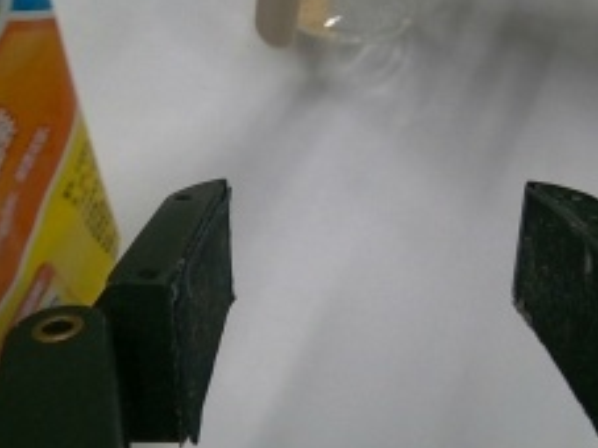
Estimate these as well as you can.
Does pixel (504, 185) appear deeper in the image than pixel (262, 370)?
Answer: Yes
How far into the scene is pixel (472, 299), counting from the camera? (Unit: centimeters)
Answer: 24.2
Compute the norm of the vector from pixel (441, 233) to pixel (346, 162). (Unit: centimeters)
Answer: 5.3
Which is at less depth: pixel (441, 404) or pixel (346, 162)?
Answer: pixel (441, 404)
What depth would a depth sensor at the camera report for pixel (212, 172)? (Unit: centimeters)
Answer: 24.3
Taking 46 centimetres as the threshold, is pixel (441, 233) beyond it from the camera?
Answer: No
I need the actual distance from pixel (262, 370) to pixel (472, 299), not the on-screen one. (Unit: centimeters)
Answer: 9.6
